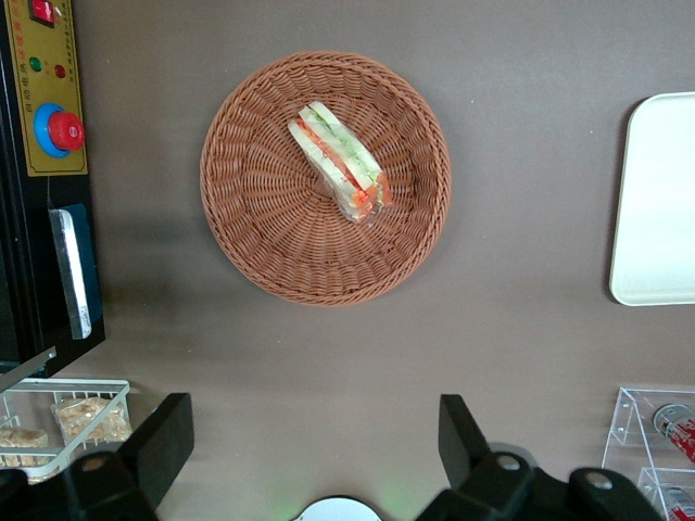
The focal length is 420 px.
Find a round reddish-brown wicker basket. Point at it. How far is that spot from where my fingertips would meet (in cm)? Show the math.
Where the fingertips would meet: pixel (319, 401), depth ≈ 16.3 cm
Round reddish-brown wicker basket: pixel (278, 227), depth ≈ 55.0 cm
Forward = object depth − fingertip depth = 55.0 − 16.3 = 38.7 cm
Right of the fingertips ≈ -8.2 cm
Down from the fingertips ≈ -10.3 cm
Total distance = √(forward² + right² + down²) = √(38.7² + (-8.2)² + (-10.3)²) = 40.9 cm
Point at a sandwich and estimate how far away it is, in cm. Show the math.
Location: (351, 170)
Edges: (322, 173), (362, 146)
Size in the image = √((362 − 322)² + (173 − 146)²) = 48 px
True size ≈ 5.0 cm
Depth = focal length × true size ÷ size in the image = 420 × 5.0 ÷ 48 = 43.8 cm
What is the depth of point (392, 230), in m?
0.542
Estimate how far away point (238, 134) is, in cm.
50.4
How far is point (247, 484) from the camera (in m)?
0.689
